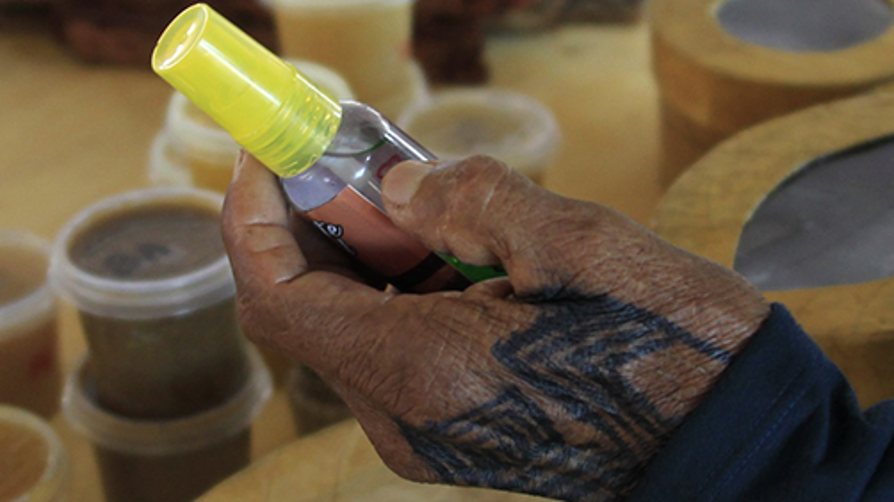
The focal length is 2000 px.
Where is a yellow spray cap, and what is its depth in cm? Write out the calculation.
Position in the image: (248, 91)
Edges: (166, 27), (326, 150)
Size in pixels = √((326 − 166)² + (150 − 27)²) = 202 px
Physical size ≈ 5.0 cm
Depth = focal length × physical size / size in pixels = 2000 × 5.0 / 202 = 49.5 cm
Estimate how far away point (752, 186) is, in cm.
67.5
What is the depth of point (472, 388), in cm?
49.5
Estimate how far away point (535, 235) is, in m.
0.49
